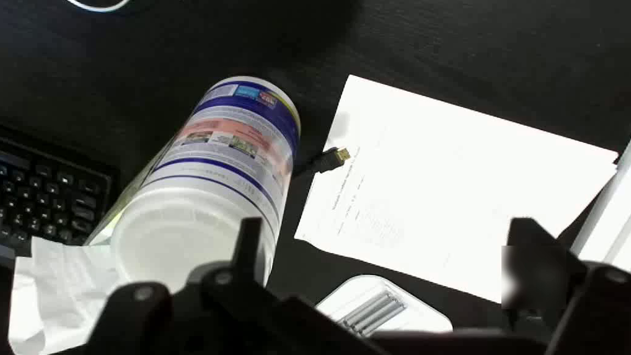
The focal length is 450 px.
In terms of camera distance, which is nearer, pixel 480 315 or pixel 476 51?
pixel 476 51

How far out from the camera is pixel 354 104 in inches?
17.74

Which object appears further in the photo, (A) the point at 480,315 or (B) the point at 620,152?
(A) the point at 480,315

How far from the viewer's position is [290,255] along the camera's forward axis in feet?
1.859

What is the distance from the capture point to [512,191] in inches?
19.42

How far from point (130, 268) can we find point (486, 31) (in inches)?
13.87

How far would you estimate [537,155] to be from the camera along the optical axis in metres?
0.468

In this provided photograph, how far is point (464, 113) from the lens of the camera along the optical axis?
17.62 inches

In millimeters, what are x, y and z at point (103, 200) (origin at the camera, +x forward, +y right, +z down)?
(507, -243, 27)

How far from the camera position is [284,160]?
38.0 centimetres

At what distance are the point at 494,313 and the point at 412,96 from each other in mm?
334

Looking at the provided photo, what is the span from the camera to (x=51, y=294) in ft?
1.056

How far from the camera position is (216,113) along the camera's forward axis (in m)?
0.366

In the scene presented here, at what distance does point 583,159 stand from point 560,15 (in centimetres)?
15.5

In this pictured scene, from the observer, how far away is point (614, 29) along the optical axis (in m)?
0.397

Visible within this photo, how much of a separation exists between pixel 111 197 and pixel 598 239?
1.822 ft

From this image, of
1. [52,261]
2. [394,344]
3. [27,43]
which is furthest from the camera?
[27,43]

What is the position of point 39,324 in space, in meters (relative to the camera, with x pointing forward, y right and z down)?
(0.313, -0.197, 0.105)

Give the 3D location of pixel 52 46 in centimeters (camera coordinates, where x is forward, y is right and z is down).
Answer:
(44.0, -26.0, -12.9)

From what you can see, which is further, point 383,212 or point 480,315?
point 480,315

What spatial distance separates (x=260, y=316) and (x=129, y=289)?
0.035 m

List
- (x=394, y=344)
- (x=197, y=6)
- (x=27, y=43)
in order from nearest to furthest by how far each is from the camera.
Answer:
(x=394, y=344)
(x=197, y=6)
(x=27, y=43)

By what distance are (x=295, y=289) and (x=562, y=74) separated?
39.6 centimetres
